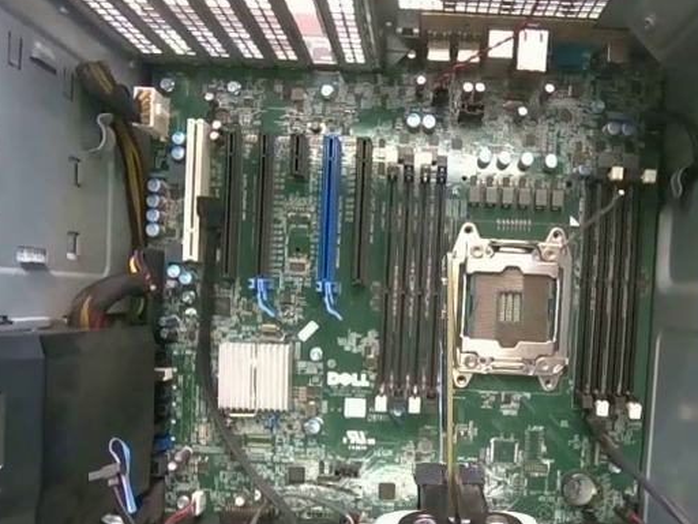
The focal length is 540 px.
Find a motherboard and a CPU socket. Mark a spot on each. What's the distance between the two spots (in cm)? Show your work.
Motherboard: pixel (431, 299), depth ≈ 33.8 cm
CPU socket: pixel (510, 283), depth ≈ 33.7 cm
Offset in the image plane ≈ 5.1 cm
Depth offset = 33.8 − 33.7 = 0.1 cm
Distance = √(offset in the image plane² + depth offset²) = √(5.1² + 0.1²) = 5.1 cm
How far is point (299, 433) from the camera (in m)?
0.343
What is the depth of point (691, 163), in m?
0.304
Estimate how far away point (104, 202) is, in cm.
30.2
